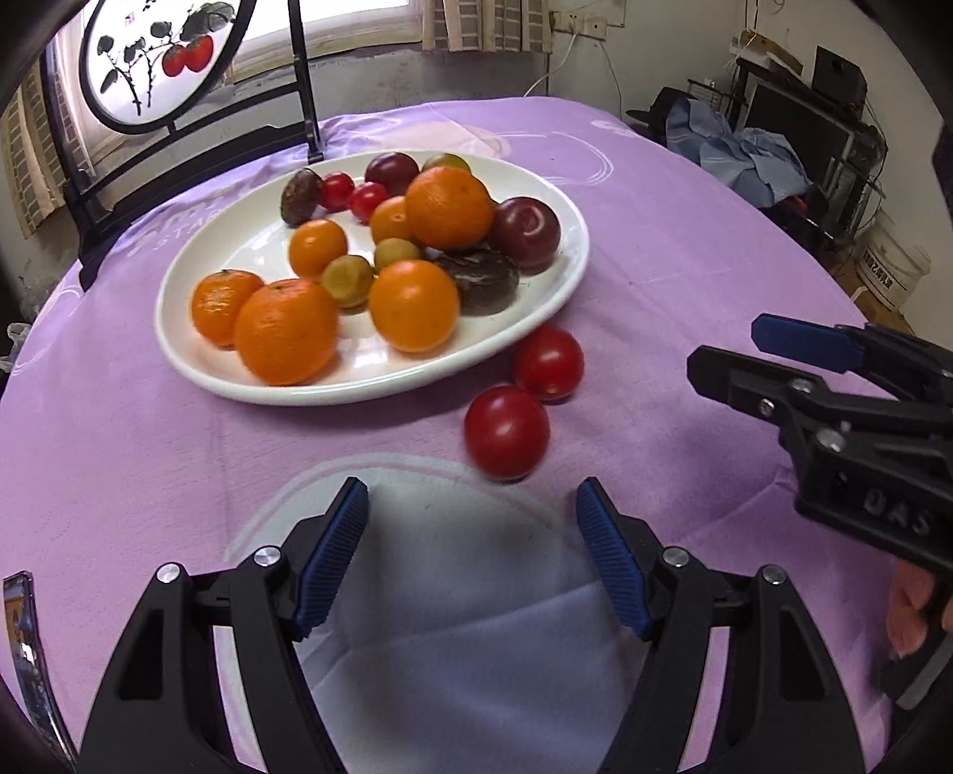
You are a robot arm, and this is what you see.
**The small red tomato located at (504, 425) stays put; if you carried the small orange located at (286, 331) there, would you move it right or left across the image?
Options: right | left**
right

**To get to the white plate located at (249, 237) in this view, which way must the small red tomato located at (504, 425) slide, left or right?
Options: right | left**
left

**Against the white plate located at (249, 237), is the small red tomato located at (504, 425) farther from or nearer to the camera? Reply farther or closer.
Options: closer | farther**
closer

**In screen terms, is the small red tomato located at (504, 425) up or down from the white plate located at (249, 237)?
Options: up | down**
down

